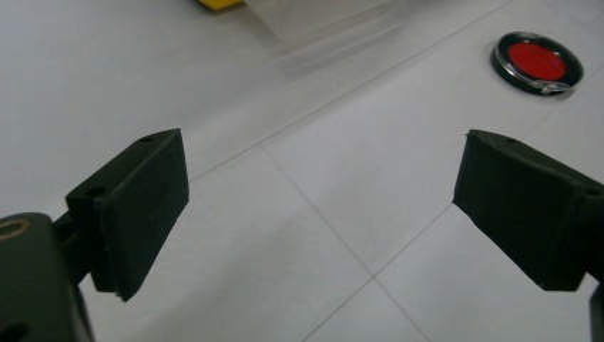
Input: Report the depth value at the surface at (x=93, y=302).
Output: About 12.6cm.
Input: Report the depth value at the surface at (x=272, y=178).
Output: About 16.3cm.
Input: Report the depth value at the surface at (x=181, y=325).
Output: About 12.5cm.
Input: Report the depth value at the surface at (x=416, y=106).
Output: About 20.1cm.
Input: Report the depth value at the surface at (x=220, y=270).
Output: About 13.7cm.
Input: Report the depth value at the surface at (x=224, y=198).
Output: About 15.5cm.
